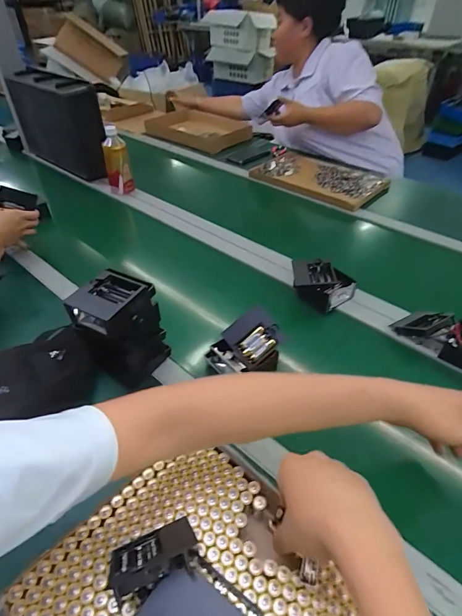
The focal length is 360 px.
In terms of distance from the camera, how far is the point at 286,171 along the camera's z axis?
1.236 m

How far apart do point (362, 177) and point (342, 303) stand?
2.117 feet

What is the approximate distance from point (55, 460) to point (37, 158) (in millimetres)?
1516

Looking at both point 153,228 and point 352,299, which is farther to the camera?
point 153,228

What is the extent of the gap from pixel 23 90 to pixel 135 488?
4.837 feet

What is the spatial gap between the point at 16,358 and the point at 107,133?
796 millimetres

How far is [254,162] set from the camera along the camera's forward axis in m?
1.329

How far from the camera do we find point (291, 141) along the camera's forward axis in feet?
4.500

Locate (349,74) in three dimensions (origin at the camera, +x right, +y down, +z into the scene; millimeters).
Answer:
(423, -834, 1288)

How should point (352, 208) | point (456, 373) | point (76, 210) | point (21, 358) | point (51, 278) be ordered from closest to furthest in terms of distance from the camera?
point (21, 358), point (456, 373), point (51, 278), point (352, 208), point (76, 210)

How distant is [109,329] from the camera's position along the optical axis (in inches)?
20.04

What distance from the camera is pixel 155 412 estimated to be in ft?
1.144

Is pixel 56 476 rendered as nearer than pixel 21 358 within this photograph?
Yes

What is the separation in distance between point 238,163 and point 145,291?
3.109 feet

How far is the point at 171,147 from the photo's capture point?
1.472 meters

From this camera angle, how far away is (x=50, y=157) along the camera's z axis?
54.17 inches

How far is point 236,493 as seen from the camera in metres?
0.410

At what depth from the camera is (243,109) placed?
5.518 ft

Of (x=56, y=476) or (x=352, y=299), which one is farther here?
(x=352, y=299)

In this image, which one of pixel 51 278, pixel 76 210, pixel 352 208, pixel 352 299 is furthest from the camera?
pixel 76 210

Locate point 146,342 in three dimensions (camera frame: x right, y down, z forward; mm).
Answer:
(-130, 54, 552)

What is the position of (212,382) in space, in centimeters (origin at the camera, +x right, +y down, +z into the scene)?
(-2.0, 7.8, 37.5)

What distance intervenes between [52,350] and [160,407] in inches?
10.76
